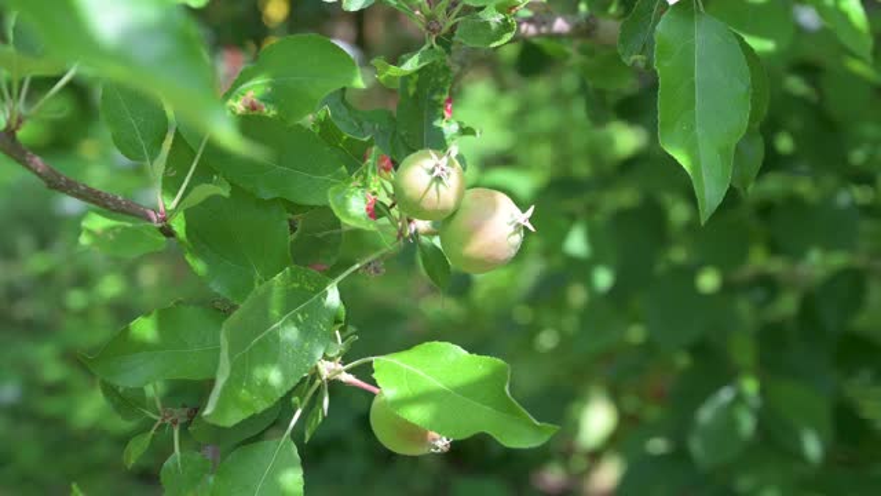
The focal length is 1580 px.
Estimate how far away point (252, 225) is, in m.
0.578
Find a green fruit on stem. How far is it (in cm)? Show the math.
Location: (483, 230)
Opposite edges: (450, 262), (514, 204)
Size in the image = √((514 − 450)² + (262 − 204)²) = 86 px
Real size ≈ 3.0 cm
Depth = focal length × real size / size in the image = 1580 × 3.0 / 86 = 55.1 cm
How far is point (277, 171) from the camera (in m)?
0.576
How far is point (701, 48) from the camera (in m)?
0.567
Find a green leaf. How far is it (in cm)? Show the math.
Location: (457, 394)
Opposite edges: (373, 361), (552, 434)
Size in the image = √((552 − 373)² + (434 − 361)²) = 193 px
Real size ≈ 6.8 cm
Depth = focal length × real size / size in the image = 1580 × 6.8 / 193 = 55.7 cm
